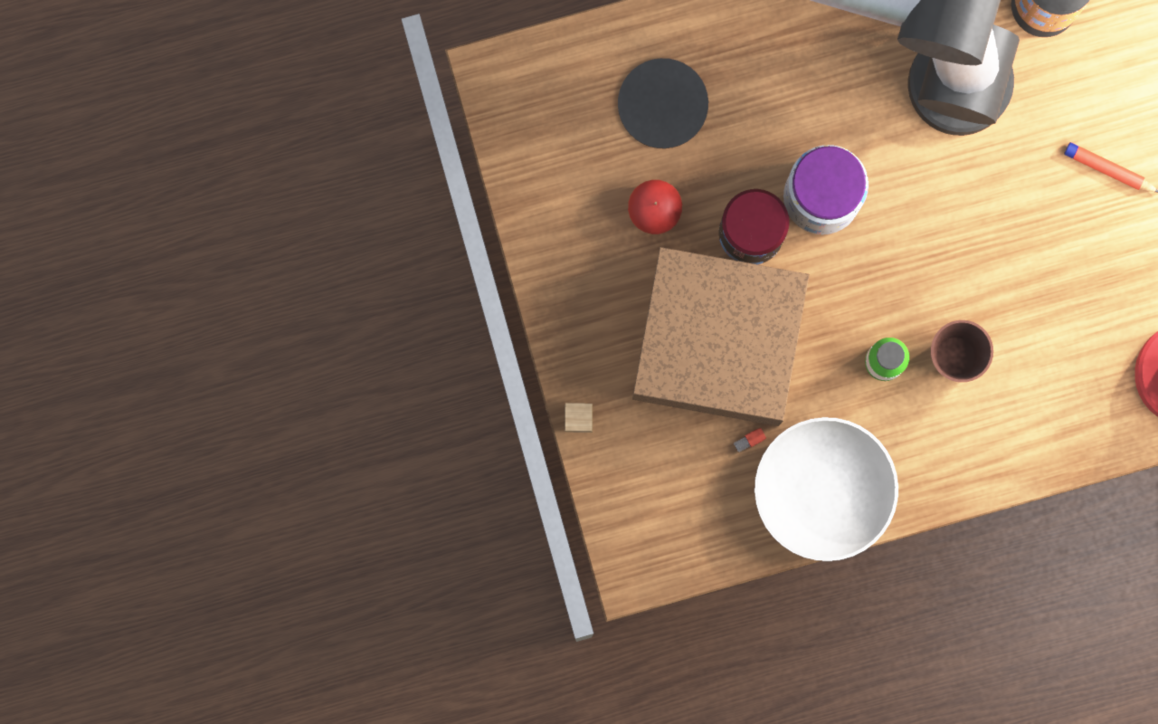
<question>What's the straight distance from the cube at (578,418) over to point (792,576)? Answer in m. Reply in plain English.</question>
<answer>It comes to 0.72 meters.</answer>
<question>Where along the depth axis is the marker at (1108,167), counting from the camera? Answer in m. Reply in plain English.</question>
<answer>Roughly 4.23 meters from the viewpoint.</answer>
<question>Tell me the distance from the camera to the box at (720,337). Answer in m. Reply in plain English.</question>
<answer>It's roughly 4.13 meters from the lens.</answer>
